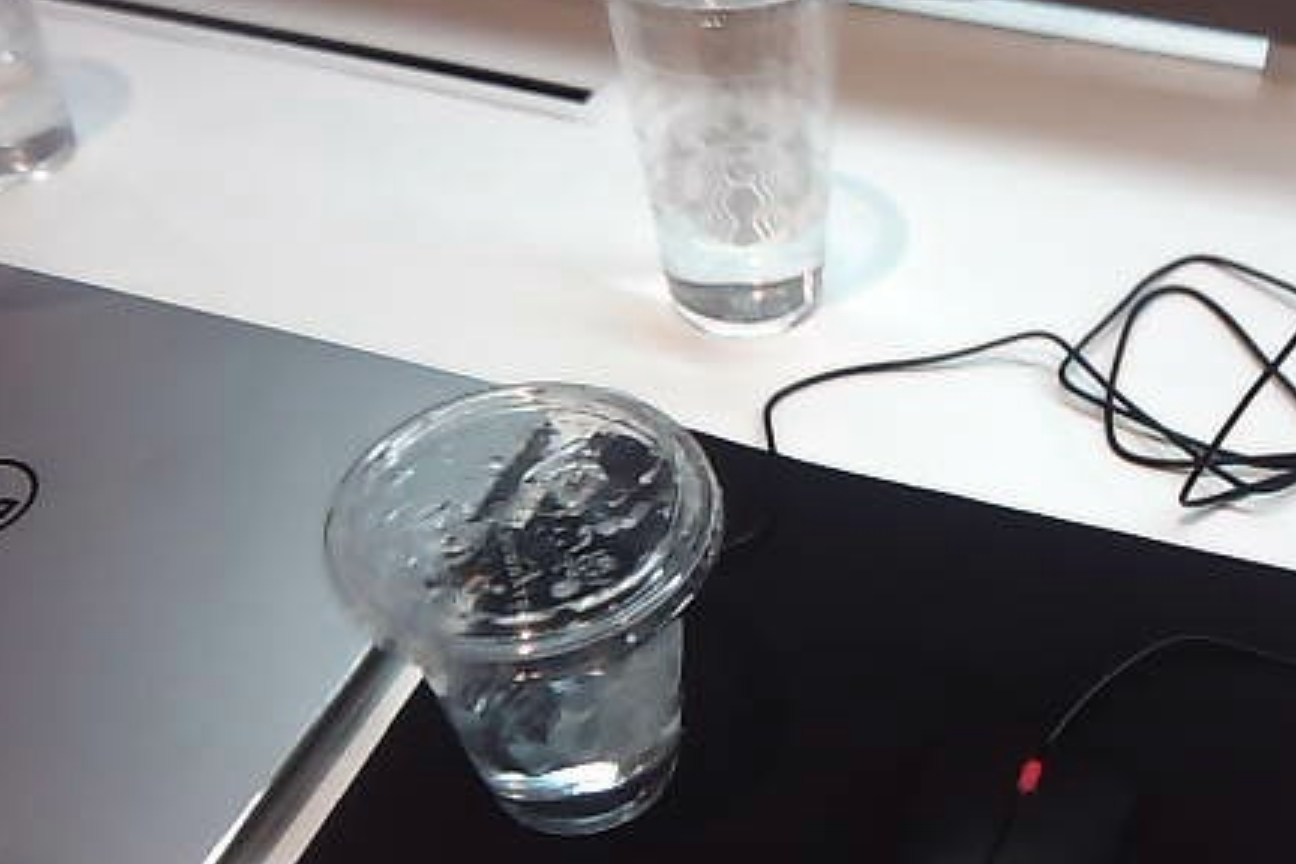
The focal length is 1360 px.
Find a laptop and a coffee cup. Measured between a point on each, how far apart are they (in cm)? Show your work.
Laptop: at (85, 574), depth ≈ 45.0 cm
Coffee cup: at (538, 619), depth ≈ 31.7 cm
Gap across the image ≈ 17.6 cm
Depth gap = 45.0 - 31.7 = 13.3 cm
Total distance = √(gap across the image² + depth gap²) = √(17.6² + 13.3²) = 22.1 cm
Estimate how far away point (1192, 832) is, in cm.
39.7
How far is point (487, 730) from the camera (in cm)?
35.3
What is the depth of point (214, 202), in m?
0.628
